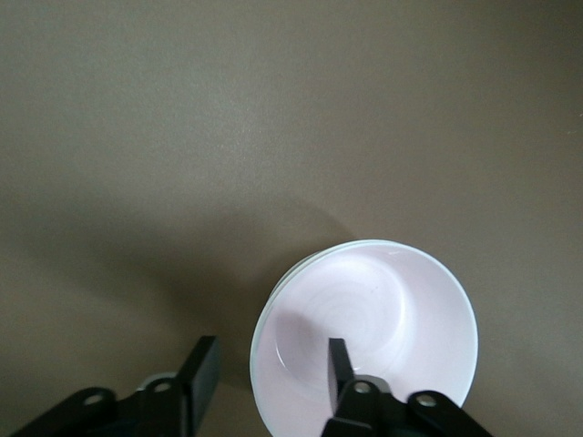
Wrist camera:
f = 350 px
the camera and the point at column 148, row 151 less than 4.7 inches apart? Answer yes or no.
no
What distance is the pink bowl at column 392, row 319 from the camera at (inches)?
8.4 inches
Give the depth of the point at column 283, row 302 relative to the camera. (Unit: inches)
8.1 inches
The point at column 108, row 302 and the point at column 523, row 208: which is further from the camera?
the point at column 523, row 208
